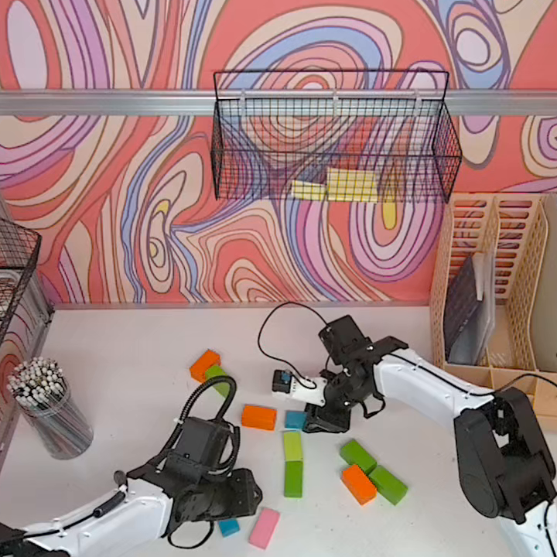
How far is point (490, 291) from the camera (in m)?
0.979
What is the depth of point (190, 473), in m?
0.713
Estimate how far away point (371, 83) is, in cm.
92.5
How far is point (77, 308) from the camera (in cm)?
125.0
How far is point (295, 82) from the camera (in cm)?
91.8
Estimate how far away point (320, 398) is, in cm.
94.3
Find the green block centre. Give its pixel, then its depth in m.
(292, 473), 0.973 m
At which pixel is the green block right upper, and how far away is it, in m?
(353, 452), 0.988 m
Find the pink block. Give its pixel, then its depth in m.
(265, 521), 0.921 m
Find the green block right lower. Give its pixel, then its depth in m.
(391, 488), 0.954 m
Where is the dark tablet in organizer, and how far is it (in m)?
(469, 327), 1.055 m
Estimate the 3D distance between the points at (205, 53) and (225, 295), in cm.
49.6
